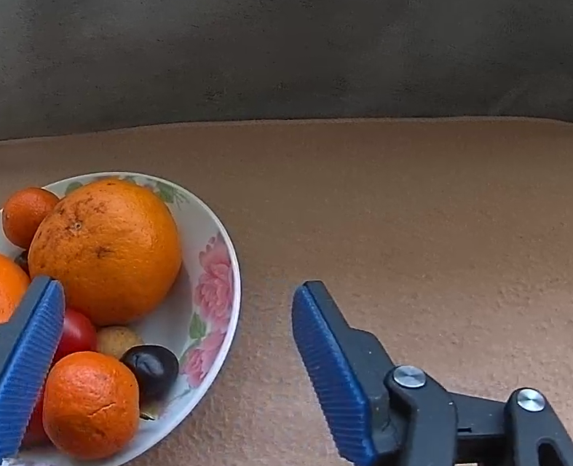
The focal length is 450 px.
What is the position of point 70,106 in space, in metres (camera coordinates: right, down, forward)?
(-0.144, -0.085, 0.270)

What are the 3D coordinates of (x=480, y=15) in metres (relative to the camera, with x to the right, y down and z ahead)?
(0.117, -0.114, 0.216)

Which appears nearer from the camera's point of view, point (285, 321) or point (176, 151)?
point (285, 321)

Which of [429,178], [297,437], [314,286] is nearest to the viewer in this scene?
[314,286]

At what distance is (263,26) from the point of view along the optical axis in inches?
9.14

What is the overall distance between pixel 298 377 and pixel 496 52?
20.9 cm

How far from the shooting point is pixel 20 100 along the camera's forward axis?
0.852ft

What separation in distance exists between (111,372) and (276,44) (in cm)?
19.4

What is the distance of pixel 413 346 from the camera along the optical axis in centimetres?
19.4

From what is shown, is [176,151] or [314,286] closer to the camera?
[314,286]

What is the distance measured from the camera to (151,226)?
0.186m

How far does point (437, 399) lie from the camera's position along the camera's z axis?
3.06 inches

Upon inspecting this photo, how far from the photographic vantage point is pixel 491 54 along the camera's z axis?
23.5 centimetres

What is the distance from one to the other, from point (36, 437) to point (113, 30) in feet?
0.723

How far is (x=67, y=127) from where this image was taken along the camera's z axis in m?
0.287

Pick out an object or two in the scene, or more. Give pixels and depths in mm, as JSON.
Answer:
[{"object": "small tan fruit", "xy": [116, 340], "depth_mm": 184}, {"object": "floral plate", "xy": [214, 287], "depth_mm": 198}, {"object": "dark plum", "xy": [149, 368], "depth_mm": 161}, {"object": "bench", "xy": [425, 259], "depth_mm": 221}]

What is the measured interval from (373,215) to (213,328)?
10.7cm

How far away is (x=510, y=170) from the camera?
248 mm
